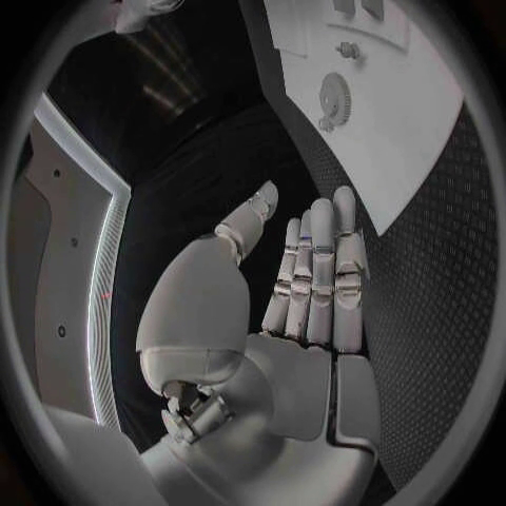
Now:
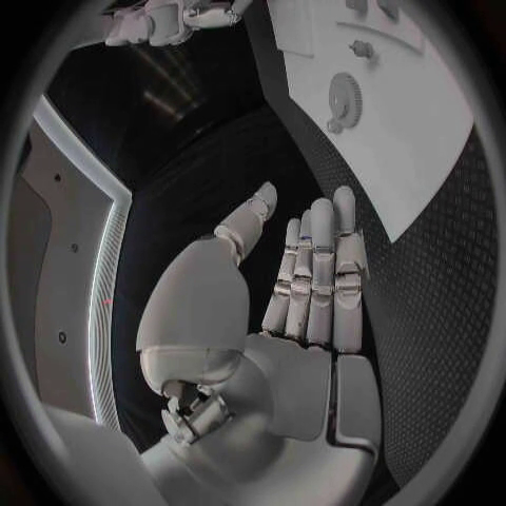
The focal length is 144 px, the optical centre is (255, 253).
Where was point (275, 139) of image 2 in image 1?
[274, 136]
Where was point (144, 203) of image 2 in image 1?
[144, 198]
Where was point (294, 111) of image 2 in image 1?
[290, 109]
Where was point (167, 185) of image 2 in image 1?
[166, 180]
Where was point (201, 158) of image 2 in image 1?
[201, 154]
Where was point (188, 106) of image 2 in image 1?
[187, 101]
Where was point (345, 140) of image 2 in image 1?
[336, 139]
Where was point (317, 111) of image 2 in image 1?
[311, 110]
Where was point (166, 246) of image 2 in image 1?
[164, 240]
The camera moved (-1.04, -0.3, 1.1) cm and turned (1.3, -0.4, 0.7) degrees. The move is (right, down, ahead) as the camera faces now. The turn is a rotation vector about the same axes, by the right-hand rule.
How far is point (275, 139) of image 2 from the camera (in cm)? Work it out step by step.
Match in image 1: (274, 136)
Lens distortion: too large to triangulate
Depth by eye ≈ 123.6 cm
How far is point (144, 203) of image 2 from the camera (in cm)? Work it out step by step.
Match in image 1: (144, 198)
Lens distortion: too large to triangulate
Depth by eye ≈ 158.7 cm
